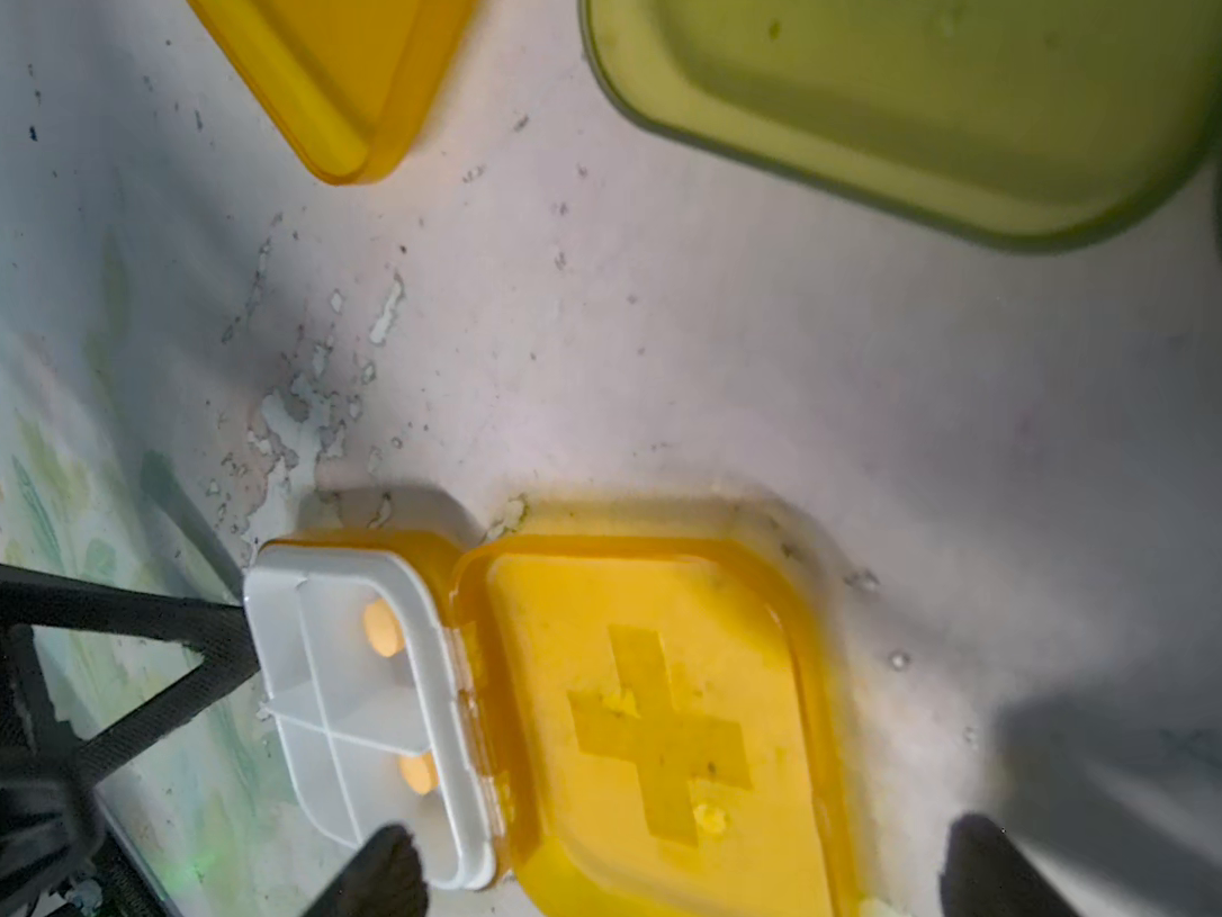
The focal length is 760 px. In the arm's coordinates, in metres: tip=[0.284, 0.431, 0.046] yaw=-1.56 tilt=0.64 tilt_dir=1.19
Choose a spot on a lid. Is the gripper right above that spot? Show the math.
Lid: pixel (672, 747)
Going straight down, the gripper lands at: (767, 726)
Offset right in the picture ~ -0.018 m
Offset up in the picture ~ -0.011 m
Picture right, in the arm's axes = (cos(yaw), sin(yaw)) = (cos(-1.56), sin(-1.56)) = (0.011, -1.000)
Picture up, in the arm's axes = (-sin(yaw), cos(yaw)) = (1.000, 0.011)
Move = offset right * picture right + offset up * picture up = -0.018 * (0.011, -1.000) + (-0.011) * (1.000, 0.011) = (-0.011, 0.018) m
Target = tip + move = (0.284, 0.431) + (-0.011, 0.018) = (0.273, 0.449) m
Length of the move = sqrt((-0.011)**2 + 0.018**2) = 0.021 m
Lined up (within 0.02 m)? 0.021 >= 0.02, so no
